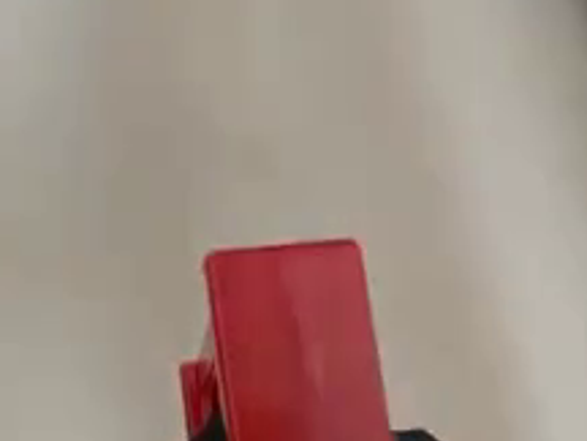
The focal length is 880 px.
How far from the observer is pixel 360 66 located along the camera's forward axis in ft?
1.125

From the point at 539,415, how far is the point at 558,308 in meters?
0.043

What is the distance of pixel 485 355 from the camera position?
12.16 inches

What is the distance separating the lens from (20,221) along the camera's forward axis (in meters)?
0.267

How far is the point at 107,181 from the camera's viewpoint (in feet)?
0.931

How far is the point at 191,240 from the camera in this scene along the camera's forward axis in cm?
28.6

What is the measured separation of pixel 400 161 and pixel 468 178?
0.092 feet

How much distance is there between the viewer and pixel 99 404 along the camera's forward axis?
0.827 ft

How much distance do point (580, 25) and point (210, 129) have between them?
18.4 centimetres

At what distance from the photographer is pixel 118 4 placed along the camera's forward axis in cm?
31.4

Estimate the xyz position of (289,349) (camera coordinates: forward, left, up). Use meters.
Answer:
(0.087, 0.001, -0.013)

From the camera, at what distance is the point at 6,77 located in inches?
11.26

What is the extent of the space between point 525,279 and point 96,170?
0.160 metres

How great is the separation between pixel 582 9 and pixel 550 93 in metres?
0.053

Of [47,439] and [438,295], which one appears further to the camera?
[438,295]

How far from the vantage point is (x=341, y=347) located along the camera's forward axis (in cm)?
8.8

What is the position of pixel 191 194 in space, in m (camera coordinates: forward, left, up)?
(0.293, 0.034, 0.008)

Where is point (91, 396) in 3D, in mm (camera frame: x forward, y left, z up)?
(252, 60, -51)
